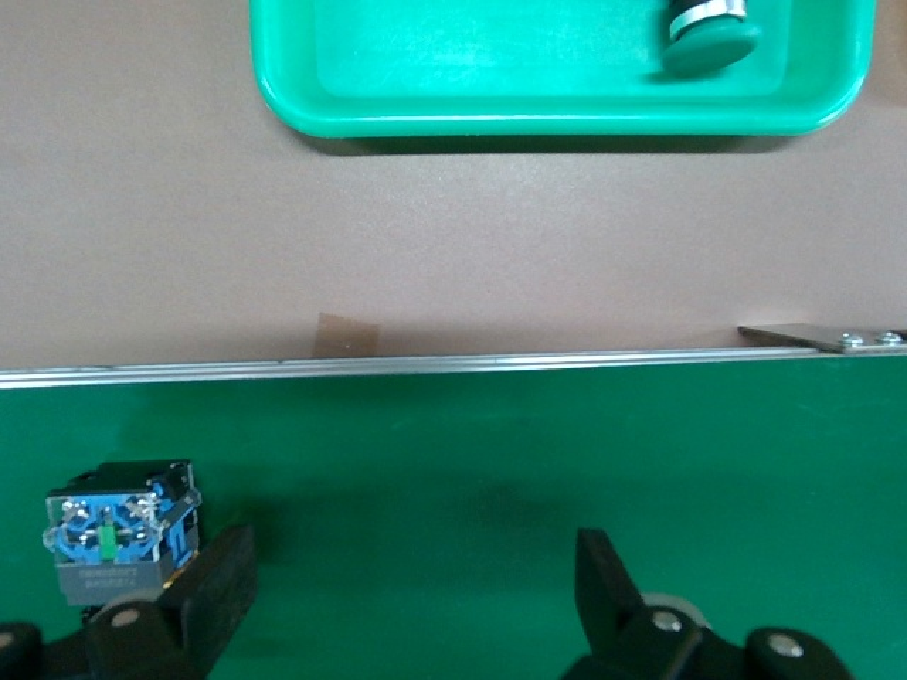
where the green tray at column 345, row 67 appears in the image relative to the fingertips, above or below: above
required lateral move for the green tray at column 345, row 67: left
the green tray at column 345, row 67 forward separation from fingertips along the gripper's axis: 9.9 centimetres
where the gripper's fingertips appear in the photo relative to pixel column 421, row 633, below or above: above
